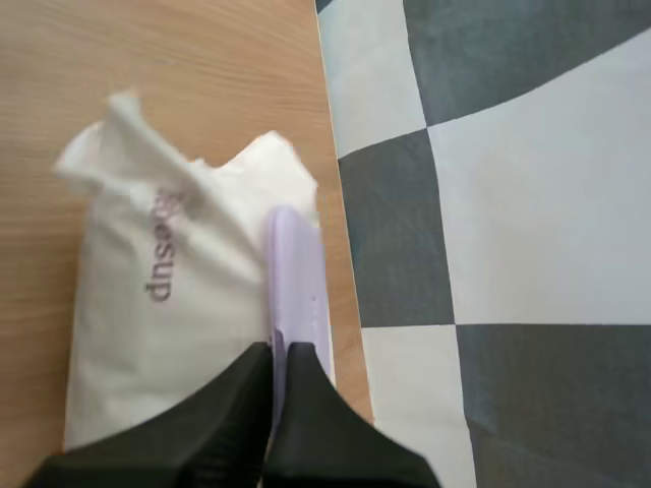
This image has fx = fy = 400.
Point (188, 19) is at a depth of 26.5 centimetres.
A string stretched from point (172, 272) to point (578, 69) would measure 24.9 centimetres.
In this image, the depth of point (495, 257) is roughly 27.0 centimetres.
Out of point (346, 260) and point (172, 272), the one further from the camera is point (346, 260).
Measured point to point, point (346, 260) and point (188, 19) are 21.5 centimetres apart.
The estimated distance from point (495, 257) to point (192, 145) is 21.6 centimetres.
